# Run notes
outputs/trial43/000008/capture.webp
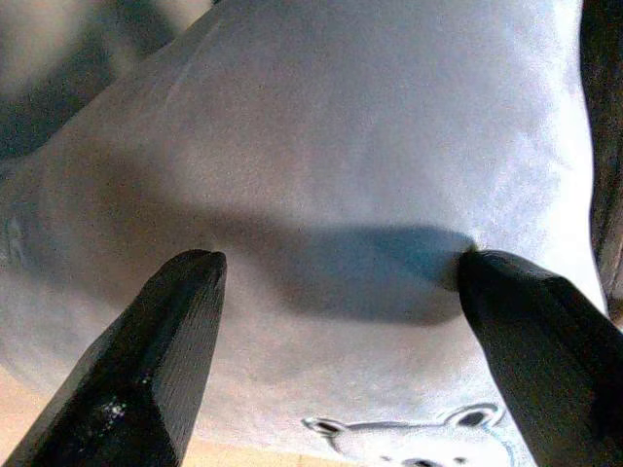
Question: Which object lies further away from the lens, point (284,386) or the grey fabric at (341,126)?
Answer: point (284,386)

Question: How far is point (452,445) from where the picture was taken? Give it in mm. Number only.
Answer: 133

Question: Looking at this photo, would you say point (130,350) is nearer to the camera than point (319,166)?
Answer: Yes

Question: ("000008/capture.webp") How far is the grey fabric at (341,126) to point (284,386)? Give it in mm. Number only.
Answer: 85

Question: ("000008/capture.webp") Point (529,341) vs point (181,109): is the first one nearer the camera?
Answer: Yes

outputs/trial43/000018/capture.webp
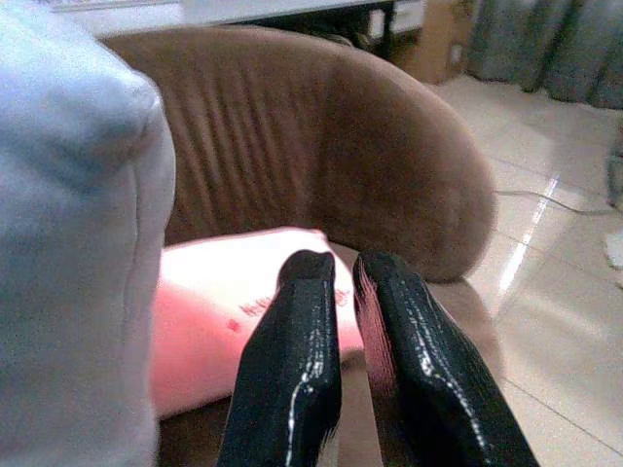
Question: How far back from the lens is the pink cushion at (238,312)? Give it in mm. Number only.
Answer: 440

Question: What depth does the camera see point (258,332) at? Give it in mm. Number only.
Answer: 68

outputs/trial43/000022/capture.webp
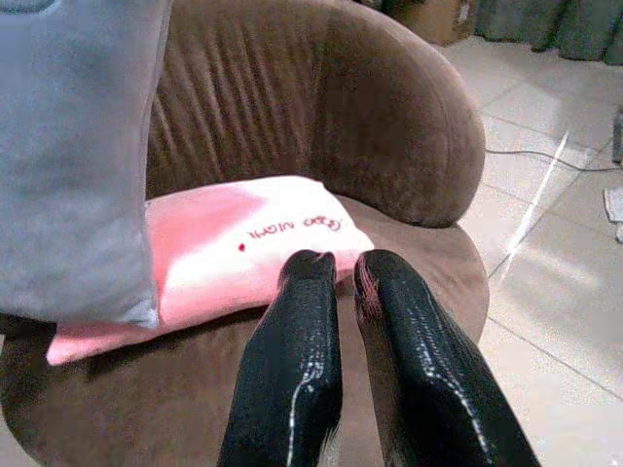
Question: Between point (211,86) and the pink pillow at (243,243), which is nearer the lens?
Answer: pink pillow at (243,243)

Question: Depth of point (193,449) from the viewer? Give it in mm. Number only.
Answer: 446

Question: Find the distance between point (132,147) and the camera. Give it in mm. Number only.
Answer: 340

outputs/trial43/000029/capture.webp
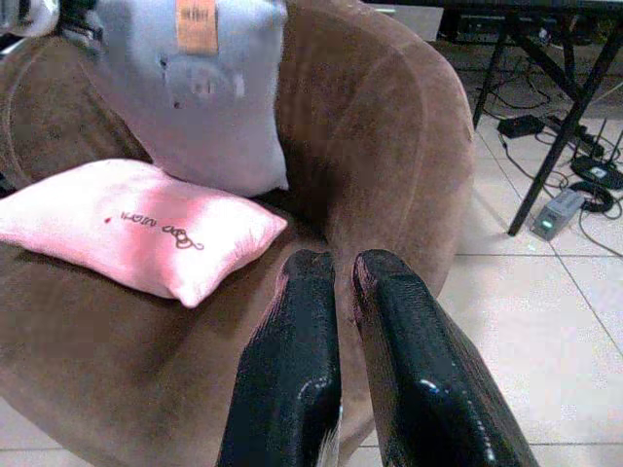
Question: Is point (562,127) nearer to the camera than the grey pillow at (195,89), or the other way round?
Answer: grey pillow at (195,89)

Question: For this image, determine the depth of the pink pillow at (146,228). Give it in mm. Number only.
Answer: 533

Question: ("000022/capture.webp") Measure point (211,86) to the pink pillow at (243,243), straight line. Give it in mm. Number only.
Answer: 367

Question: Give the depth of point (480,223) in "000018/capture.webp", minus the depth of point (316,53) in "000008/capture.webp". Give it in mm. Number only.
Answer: 507

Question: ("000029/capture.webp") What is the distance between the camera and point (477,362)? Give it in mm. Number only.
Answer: 63

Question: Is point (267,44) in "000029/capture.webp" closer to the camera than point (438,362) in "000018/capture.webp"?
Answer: No

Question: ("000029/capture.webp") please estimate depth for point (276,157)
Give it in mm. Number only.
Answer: 628

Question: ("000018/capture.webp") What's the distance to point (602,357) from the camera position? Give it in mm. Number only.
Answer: 958

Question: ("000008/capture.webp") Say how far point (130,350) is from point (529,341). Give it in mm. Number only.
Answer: 71

